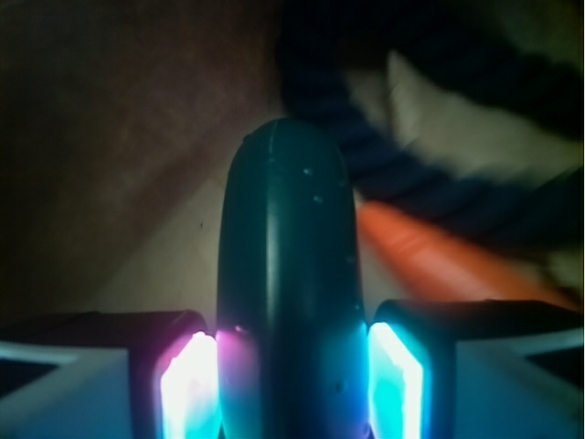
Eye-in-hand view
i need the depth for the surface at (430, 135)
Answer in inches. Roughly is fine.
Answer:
~4 in
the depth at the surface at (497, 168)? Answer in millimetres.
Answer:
~98 mm
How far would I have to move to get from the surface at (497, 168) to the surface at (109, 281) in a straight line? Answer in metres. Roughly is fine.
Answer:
~0.14 m
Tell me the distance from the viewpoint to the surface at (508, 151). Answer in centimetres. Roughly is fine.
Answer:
~10 cm
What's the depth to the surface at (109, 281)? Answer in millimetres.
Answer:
~96 mm
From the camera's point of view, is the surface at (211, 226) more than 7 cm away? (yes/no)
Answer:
Yes
